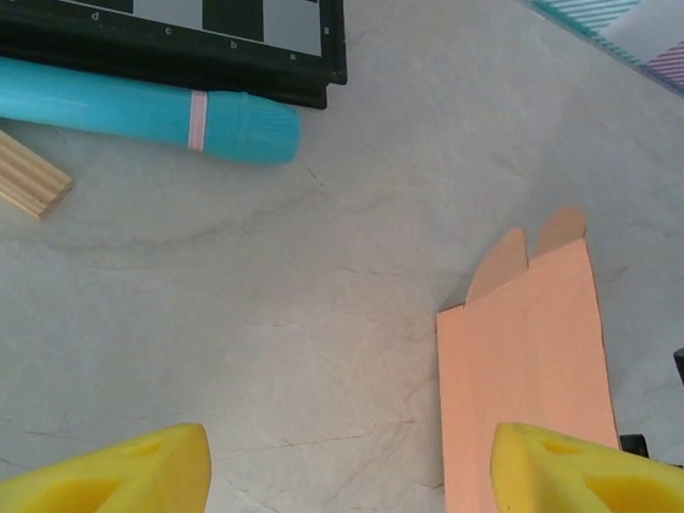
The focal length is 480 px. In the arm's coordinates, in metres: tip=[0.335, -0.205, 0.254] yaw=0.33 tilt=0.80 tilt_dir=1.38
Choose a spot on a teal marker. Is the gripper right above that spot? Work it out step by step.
Teal marker: pixel (128, 115)
Going straight down, the gripper lands at: (178, 399)
Gap right in the image ≈ -0.043 m
Gap up in the image ≈ 0.164 m
Image right, in the arm's axes = (cos(yaw), sin(yaw)) = (cos(0.33), sin(0.33)) = (0.946, 0.324)
Image up, in the arm's axes = (-sin(yaw), cos(yaw)) = (-0.324, 0.946)
Move = gap right × image right + gap up × image up = -0.043 × (0.946, 0.324) + 0.164 × (-0.324, 0.946) = (-0.094, 0.141) m
Target = tip + move = (0.335, -0.205) + (-0.094, 0.141) = (0.241, -0.064) m
Distance to move = √((-0.094)² + 0.141²) = 0.169 m
Lined up (within 0.02 m)? 0.169 ≥ 0.02, so no
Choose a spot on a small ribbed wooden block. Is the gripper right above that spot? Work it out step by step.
Small ribbed wooden block: pixel (12, 167)
Going straight down, the gripper lands at: (178, 399)
Gap right in the image ≈ -0.099 m
Gap up in the image ≈ 0.128 m
Image right, in the arm's axes = (cos(yaw), sin(yaw)) = (cos(0.33), sin(0.33)) = (0.946, 0.324)
Image up, in the arm's axes = (-sin(yaw), cos(yaw)) = (-0.324, 0.946)
Move = gap right × image right + gap up × image up = -0.099 × (0.946, 0.324) + 0.128 × (-0.324, 0.946) = (-0.135, 0.089) m
Target = tip + move = (0.335, -0.205) + (-0.135, 0.089) = (0.200, -0.116) m
Distance to move = √((-0.135)² + 0.089²) = 0.162 m
Lined up (within 0.02 m)? 0.162 ≥ 0.02, so no
